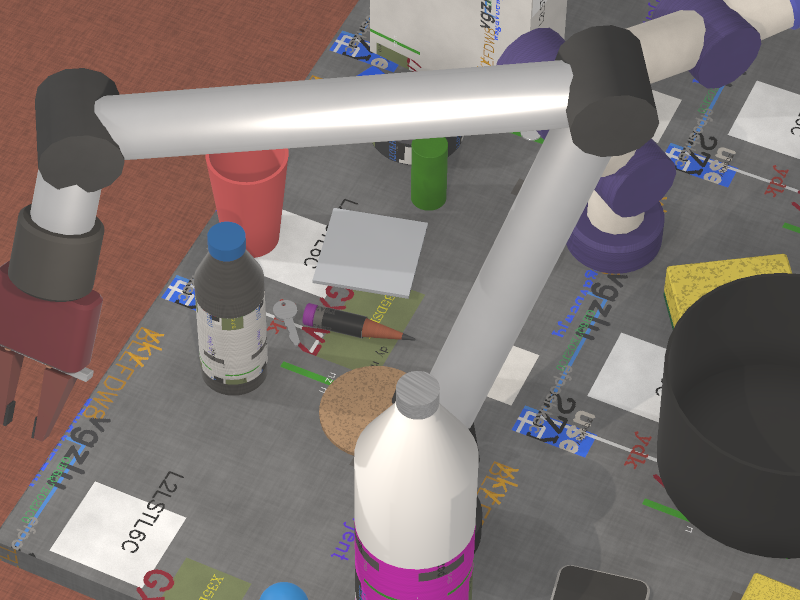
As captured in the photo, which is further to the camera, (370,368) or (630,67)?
(370,368)

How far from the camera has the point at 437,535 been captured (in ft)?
6.504

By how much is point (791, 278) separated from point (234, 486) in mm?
475

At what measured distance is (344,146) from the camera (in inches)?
97.61

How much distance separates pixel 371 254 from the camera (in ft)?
7.858

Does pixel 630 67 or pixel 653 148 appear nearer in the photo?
pixel 630 67

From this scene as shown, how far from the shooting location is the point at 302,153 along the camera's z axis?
247.4cm

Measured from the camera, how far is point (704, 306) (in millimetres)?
2232

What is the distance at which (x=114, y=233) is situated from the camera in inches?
136.88

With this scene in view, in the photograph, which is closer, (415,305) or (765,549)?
(765,549)

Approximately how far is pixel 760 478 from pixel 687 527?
117mm

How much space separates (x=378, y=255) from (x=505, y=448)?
22.6cm

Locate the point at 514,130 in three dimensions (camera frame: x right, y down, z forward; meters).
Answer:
(0.076, -0.112, 1.852)

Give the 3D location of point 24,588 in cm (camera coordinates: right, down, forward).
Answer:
(-42.1, 32.3, 314.4)

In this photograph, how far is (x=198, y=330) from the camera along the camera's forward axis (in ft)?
7.437

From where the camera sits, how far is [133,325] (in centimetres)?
338.5

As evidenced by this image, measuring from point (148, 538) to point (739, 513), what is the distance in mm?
464
